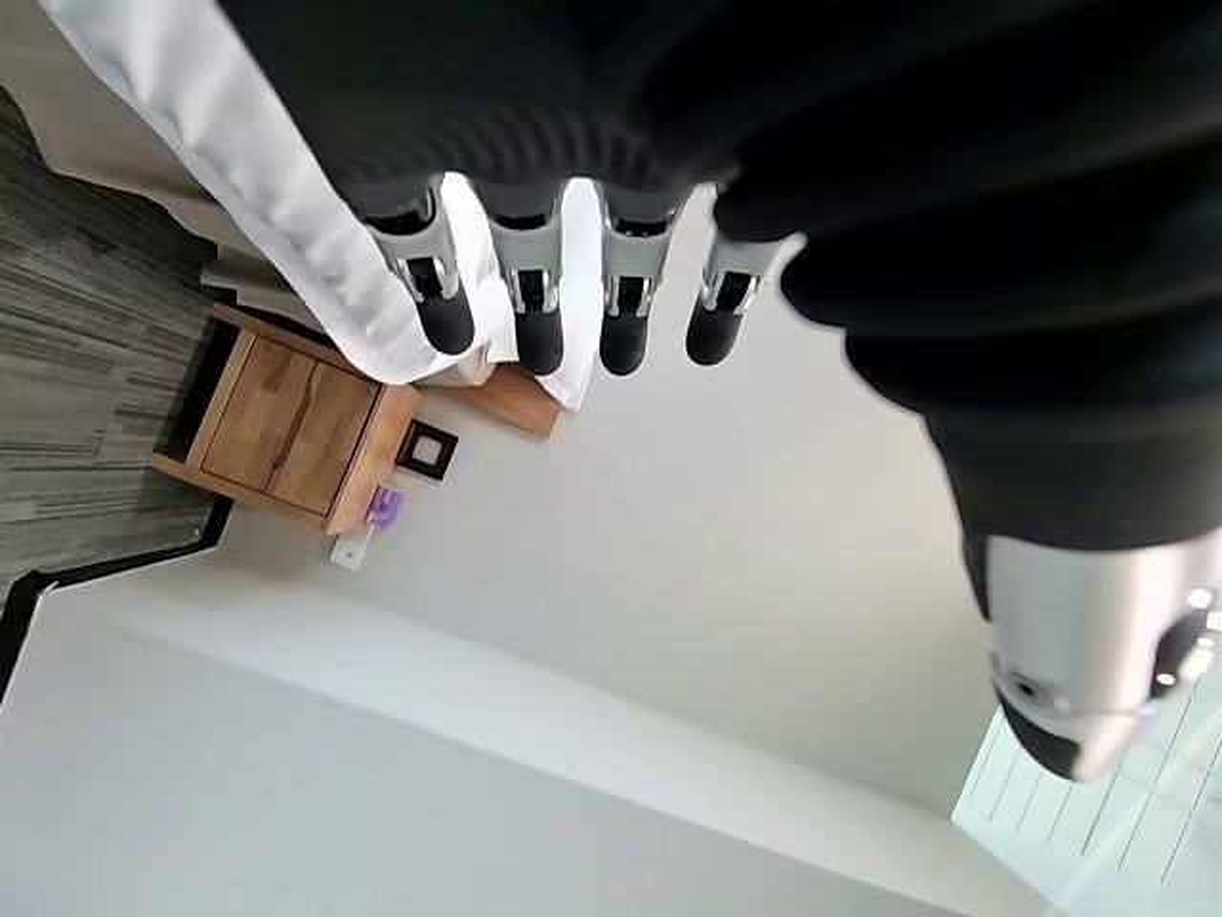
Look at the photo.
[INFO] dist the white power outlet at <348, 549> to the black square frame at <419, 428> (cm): 34
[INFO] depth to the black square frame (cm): 145
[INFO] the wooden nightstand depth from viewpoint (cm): 116
